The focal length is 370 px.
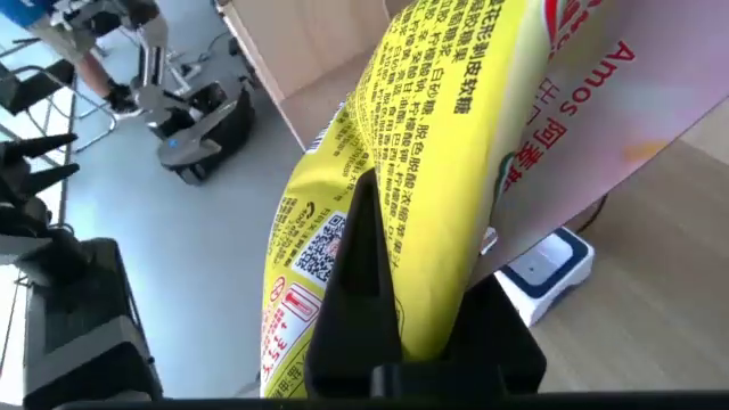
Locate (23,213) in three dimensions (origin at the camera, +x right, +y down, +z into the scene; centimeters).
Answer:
(-47.9, 1.4, 51.7)

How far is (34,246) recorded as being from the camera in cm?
54.2

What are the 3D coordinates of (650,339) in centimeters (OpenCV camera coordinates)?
(33.9, 16.0, 43.3)

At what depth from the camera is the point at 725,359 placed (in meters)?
0.405

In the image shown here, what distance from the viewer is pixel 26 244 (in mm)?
533

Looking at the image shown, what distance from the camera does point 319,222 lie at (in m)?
0.124

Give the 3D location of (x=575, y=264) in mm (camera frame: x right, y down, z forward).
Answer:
(258, 74, 448)

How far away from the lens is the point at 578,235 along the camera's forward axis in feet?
1.729

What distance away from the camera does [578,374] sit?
0.431m

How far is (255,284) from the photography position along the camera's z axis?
1476mm

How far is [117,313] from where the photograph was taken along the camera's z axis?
556 millimetres

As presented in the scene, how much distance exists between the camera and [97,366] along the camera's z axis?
0.502 meters
